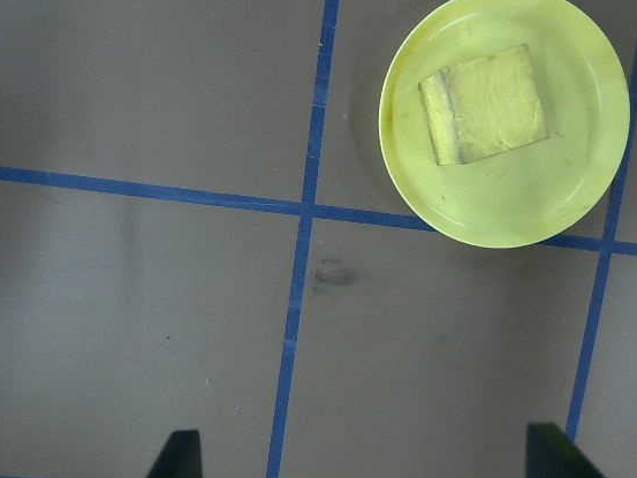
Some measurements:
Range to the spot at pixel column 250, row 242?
Approx. 39.8 centimeters.
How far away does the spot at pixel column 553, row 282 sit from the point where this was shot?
Approx. 41.6 centimeters.
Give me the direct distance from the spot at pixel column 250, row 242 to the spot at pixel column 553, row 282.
Approx. 23.8 centimeters.
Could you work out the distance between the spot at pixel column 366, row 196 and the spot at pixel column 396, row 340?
Approx. 11.5 centimeters.
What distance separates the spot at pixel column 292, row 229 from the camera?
Approx. 39.9 centimeters.
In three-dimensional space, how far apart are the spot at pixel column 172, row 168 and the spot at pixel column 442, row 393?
Approx. 27.1 centimeters.
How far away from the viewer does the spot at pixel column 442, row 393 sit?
Approx. 42.3 centimeters.
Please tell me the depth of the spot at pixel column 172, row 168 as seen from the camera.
Approx. 38.8 centimeters.
